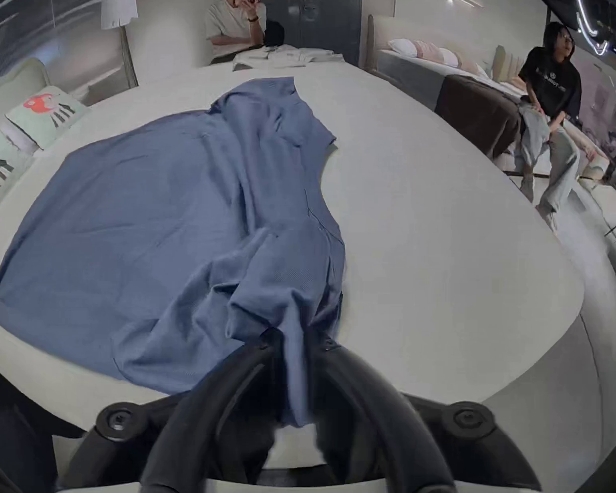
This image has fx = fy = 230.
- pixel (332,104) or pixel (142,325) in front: pixel (142,325)
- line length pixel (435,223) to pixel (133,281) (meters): 0.295
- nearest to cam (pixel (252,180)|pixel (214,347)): pixel (214,347)
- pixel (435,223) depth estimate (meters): 0.211
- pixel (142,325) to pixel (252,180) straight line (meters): 0.169
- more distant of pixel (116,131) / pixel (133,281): pixel (116,131)
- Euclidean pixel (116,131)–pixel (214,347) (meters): 0.594
